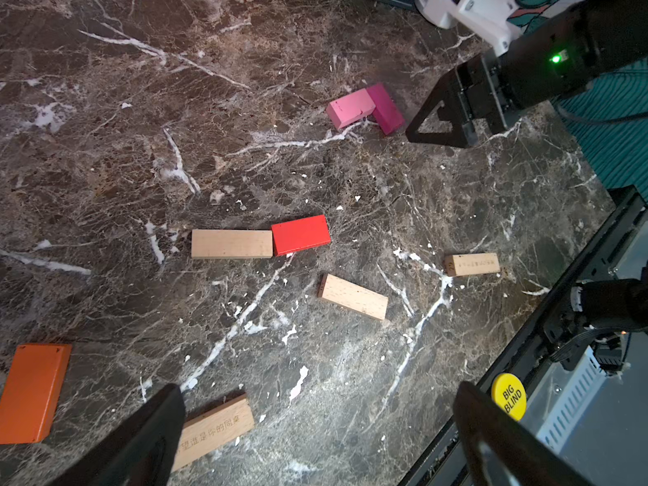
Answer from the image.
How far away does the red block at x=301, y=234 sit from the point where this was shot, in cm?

29.1 centimeters

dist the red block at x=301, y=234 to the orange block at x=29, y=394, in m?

0.238 meters

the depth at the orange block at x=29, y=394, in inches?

7.8 inches

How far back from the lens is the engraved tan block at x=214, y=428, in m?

0.230 meters

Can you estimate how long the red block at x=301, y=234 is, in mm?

61 millimeters

